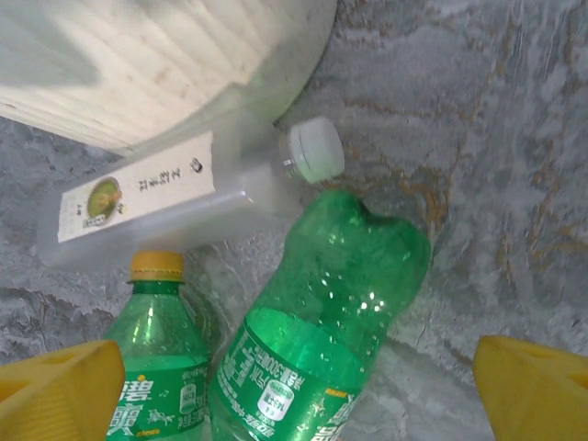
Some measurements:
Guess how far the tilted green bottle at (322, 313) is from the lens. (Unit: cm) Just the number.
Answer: 14.0
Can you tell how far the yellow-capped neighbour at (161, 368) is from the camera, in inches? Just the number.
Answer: 7.0
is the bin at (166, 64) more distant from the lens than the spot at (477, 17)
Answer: no
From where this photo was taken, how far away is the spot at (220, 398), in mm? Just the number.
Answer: 143
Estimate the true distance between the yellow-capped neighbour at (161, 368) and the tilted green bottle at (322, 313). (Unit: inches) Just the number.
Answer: 3.7
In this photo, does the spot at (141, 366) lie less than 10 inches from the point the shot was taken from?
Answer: yes
